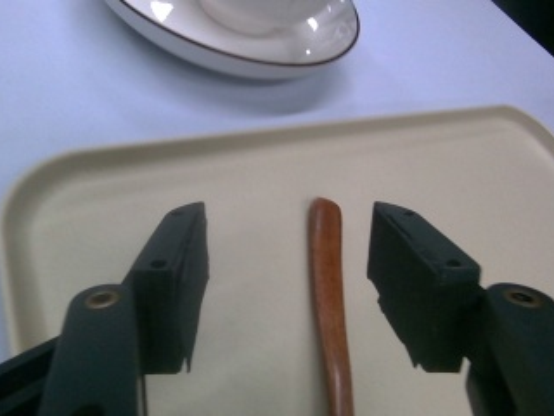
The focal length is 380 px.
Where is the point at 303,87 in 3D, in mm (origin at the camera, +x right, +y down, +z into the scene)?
(17, -80, 252)

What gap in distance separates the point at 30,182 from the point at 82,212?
0.069 feet

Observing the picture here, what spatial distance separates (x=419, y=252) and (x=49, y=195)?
0.436ft

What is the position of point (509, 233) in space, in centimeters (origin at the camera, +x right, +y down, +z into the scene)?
(14.5, 1.6, 24.4)

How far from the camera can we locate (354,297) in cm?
17.2

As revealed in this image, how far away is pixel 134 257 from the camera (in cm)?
14.3

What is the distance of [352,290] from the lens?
6.85 inches

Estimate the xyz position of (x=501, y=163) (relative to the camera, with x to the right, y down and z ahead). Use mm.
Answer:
(164, -32, 285)

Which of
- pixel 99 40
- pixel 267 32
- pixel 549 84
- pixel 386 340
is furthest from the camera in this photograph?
pixel 549 84

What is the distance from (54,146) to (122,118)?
0.116 feet

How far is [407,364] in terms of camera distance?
16.5 cm

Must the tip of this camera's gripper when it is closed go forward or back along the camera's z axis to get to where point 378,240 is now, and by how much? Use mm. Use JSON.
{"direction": "back", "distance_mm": 20}

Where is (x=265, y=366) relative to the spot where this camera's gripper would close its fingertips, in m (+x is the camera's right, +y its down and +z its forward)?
(-0.007, 0.052, 0.026)

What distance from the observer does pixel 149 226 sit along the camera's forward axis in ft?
0.498

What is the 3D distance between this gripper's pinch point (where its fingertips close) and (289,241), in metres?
0.062

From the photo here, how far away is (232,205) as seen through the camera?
0.569 feet

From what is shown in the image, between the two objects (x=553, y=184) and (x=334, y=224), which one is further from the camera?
(x=553, y=184)

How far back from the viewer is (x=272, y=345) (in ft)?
0.478

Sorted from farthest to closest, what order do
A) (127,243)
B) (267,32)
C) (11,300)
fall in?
(267,32)
(127,243)
(11,300)

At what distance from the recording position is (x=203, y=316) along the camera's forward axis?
5.56 inches

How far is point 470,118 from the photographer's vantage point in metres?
0.296

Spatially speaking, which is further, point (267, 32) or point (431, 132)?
point (431, 132)

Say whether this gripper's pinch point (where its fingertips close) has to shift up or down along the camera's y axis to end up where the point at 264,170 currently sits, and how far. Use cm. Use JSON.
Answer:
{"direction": "up", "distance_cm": 2.7}

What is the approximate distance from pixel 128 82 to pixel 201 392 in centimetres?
15.8

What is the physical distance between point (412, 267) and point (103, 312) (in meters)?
0.061

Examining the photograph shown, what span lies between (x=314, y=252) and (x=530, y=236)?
165 millimetres

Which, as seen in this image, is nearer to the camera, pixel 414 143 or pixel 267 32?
pixel 267 32
